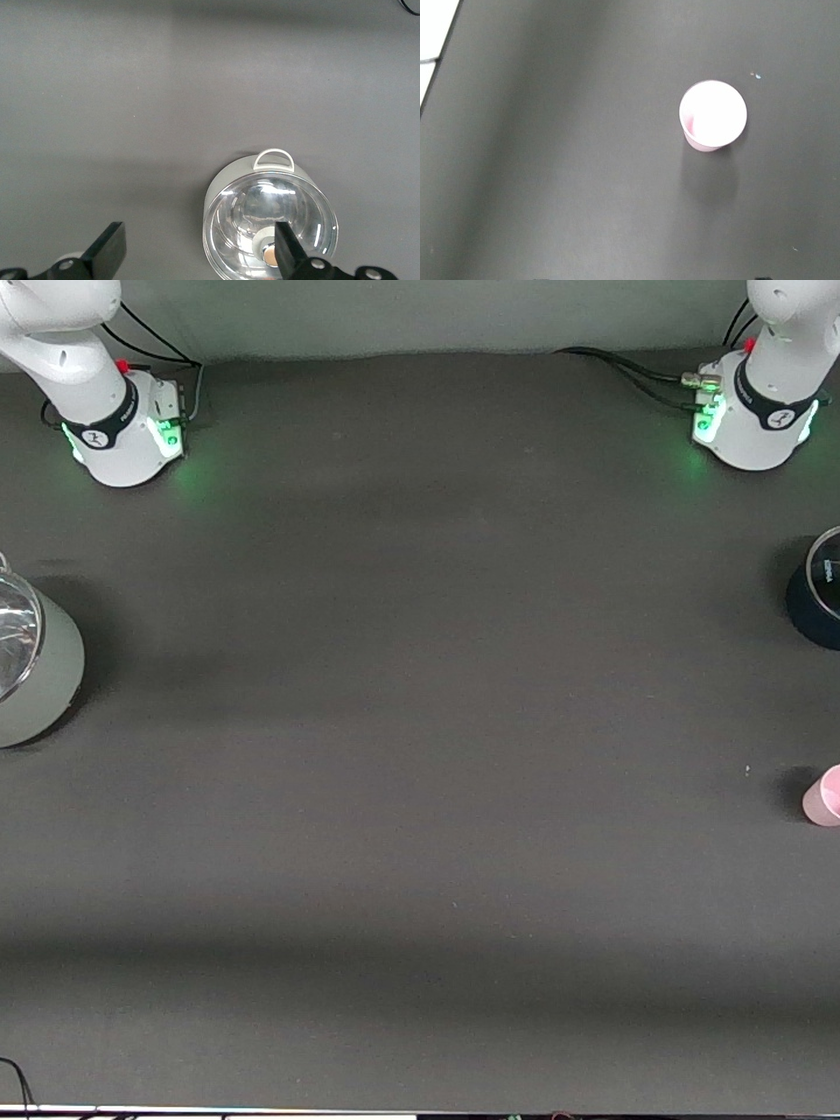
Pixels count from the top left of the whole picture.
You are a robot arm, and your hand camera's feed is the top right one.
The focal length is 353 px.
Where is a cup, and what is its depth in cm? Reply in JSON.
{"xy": [713, 113], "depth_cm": 43.2}
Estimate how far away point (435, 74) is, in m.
0.48
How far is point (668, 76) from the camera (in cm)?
48.6
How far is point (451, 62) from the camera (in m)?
0.48
